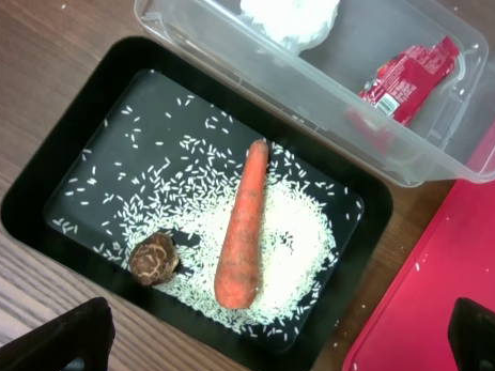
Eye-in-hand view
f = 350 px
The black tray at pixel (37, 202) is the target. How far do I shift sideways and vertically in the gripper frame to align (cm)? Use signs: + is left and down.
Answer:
(20.1, 5.8)
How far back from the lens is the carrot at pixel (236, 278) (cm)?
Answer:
27.5
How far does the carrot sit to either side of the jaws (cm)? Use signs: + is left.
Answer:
3.7
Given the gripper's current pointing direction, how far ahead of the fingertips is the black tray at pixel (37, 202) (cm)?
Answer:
17.8
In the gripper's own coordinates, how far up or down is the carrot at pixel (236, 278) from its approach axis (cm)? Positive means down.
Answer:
10.9
